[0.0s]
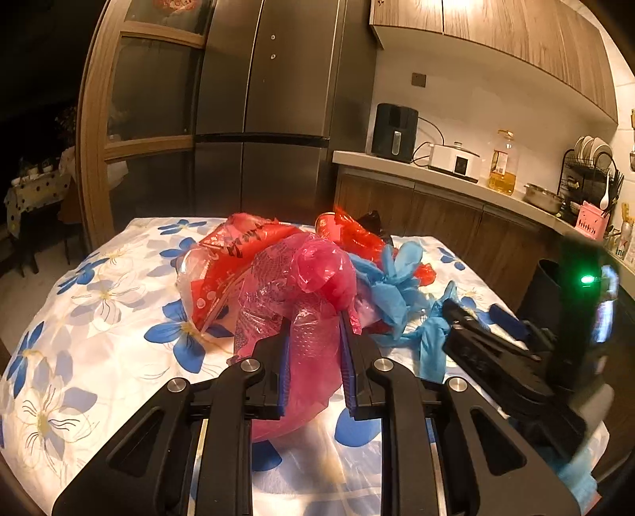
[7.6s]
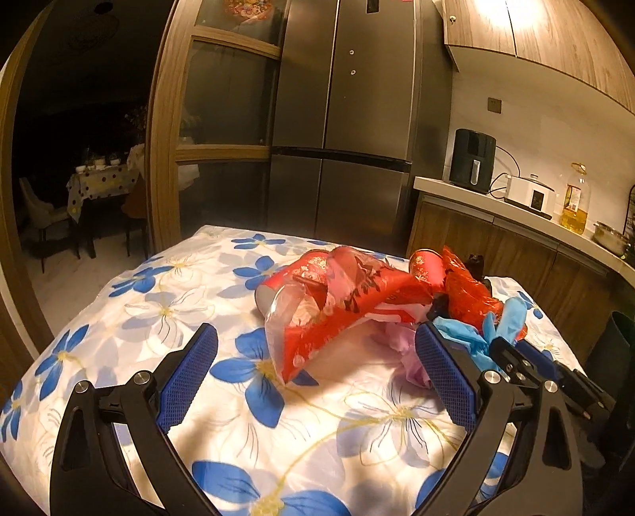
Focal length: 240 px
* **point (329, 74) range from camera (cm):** 80.8
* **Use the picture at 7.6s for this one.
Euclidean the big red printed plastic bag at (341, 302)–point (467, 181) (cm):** 112.6
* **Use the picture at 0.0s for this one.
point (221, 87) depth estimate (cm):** 85.5
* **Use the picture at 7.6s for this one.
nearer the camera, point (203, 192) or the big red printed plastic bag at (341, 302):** big red printed plastic bag at (341, 302)
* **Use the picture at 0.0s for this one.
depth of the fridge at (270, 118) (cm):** 83.7
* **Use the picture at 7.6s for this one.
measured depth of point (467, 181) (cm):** 94.0
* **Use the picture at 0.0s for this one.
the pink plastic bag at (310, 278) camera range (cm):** 11.4
